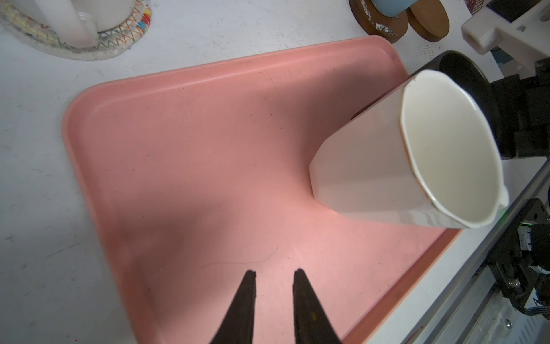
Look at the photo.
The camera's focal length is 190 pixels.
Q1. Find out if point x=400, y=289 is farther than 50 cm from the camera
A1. no

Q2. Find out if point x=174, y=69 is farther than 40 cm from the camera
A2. no

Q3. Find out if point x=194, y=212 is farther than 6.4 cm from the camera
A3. yes

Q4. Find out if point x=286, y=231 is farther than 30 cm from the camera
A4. no

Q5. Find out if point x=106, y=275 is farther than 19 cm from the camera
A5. no

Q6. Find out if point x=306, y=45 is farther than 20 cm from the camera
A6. yes

